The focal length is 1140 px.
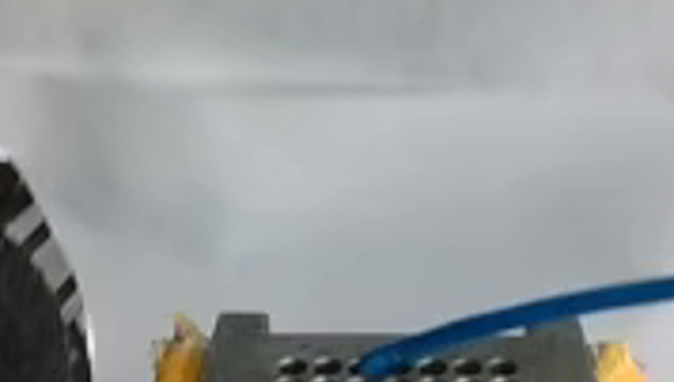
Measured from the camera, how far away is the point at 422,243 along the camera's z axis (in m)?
0.34

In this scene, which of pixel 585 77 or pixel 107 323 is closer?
pixel 585 77

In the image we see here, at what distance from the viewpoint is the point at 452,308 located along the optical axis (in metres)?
0.35

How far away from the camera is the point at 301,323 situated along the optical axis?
0.40 m

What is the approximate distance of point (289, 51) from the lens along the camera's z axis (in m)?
0.33

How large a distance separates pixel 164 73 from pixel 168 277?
0.302ft

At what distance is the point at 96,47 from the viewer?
0.37 m

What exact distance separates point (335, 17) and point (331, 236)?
0.08m

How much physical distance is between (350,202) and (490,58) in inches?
3.01

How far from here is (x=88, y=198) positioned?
1.369 feet

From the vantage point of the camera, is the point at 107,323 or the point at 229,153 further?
the point at 107,323

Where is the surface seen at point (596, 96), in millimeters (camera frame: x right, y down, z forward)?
(65, -24, 286)

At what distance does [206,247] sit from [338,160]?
0.256 feet

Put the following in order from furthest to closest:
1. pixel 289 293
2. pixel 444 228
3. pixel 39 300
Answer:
pixel 39 300, pixel 289 293, pixel 444 228

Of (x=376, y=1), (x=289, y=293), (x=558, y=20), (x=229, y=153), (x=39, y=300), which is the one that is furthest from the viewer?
(x=39, y=300)

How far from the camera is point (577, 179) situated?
0.30 m

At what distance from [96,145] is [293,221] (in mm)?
78

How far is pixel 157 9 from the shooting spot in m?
0.35

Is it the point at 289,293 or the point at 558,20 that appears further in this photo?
the point at 289,293

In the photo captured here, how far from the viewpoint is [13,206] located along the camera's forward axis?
0.45 meters

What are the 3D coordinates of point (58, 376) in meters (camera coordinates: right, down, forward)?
(-0.106, 0.071, 0.438)

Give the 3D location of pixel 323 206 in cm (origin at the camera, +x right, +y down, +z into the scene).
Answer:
(-0.4, 0.5, 35.8)

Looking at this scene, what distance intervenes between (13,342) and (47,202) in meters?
0.05
